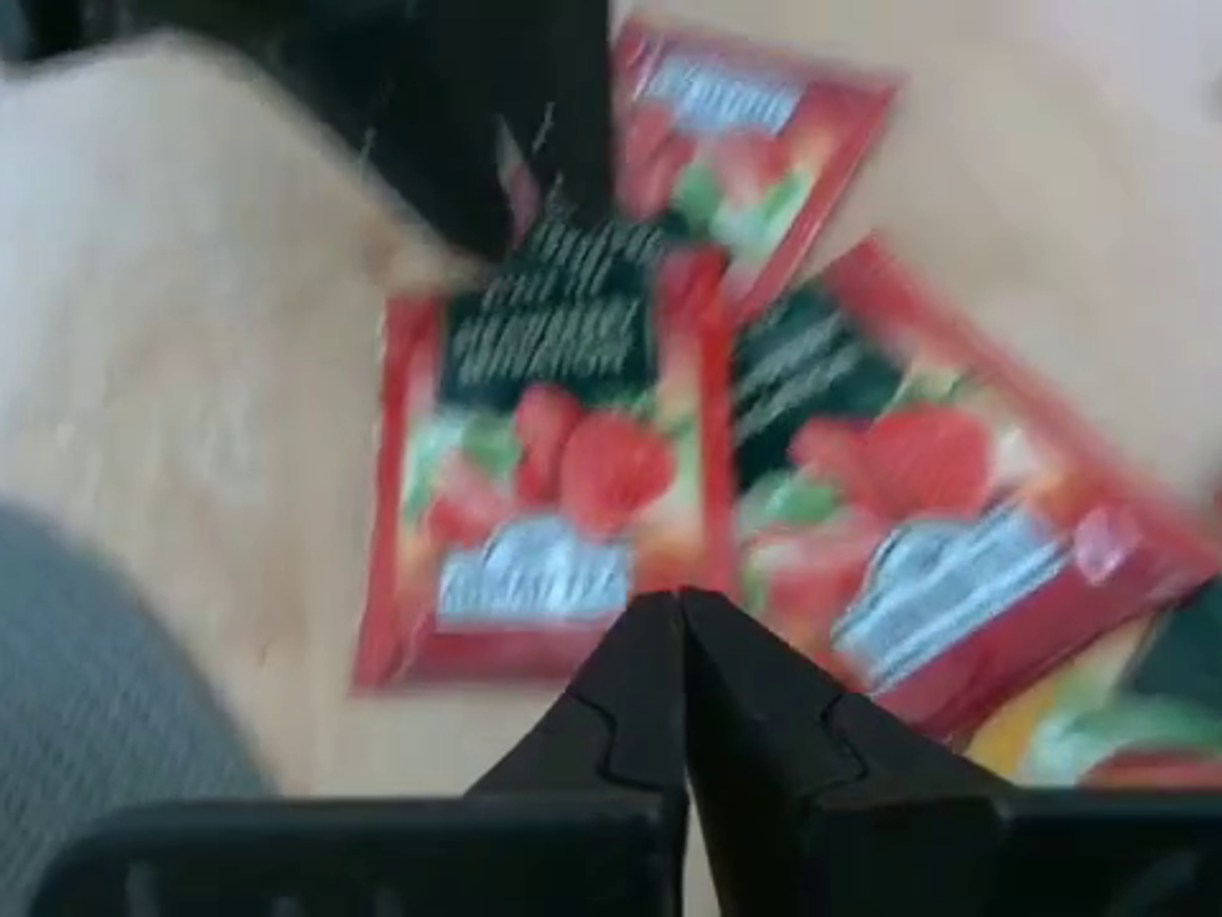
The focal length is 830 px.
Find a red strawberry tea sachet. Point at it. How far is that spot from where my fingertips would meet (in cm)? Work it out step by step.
Where the fingertips would meet: pixel (669, 609), depth ≈ 11.0 cm
Red strawberry tea sachet: pixel (955, 546), depth ≈ 12.0 cm
Ahead = object depth - fingertip depth = 12.0 - 11.0 = 1.0 cm
Right of the fingertips ≈ 4.3 cm
Down from the fingertips ≈ -0.7 cm
Distance = √(ahead² + right² + down²) = √(1.0² + 4.3² + (-0.7)²) = 4.5 cm
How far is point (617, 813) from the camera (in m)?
0.04
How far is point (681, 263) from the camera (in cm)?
15.6
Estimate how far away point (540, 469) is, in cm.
14.6
